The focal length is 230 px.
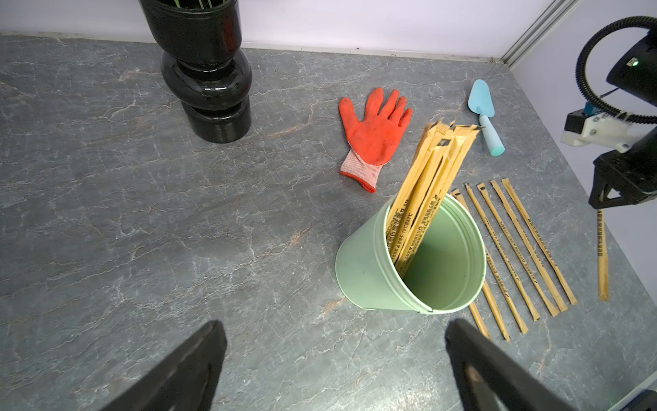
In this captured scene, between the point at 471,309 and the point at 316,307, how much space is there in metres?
0.246

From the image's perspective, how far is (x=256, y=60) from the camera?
1.439ft

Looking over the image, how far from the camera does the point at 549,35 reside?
1.951 feet

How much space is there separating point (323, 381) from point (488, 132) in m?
0.537

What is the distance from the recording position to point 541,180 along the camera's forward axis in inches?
20.33

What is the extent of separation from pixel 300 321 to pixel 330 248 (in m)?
0.099

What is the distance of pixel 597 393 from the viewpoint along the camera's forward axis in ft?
1.184

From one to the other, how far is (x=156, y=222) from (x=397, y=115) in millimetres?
432

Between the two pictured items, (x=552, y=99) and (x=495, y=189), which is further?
(x=552, y=99)

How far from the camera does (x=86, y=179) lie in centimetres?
29.6

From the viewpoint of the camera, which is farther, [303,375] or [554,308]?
[554,308]

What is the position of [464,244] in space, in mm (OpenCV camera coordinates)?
(134, 40, 234)

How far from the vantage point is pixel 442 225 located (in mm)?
252

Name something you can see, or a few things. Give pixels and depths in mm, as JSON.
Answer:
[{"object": "blue trowel", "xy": [485, 116], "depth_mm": 524}]

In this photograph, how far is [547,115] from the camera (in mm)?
601

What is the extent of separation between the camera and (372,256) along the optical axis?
0.207m

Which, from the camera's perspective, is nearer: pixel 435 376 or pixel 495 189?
pixel 435 376

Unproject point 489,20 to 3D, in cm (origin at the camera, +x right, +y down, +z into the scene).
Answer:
(39.3, -42.6, 57.5)
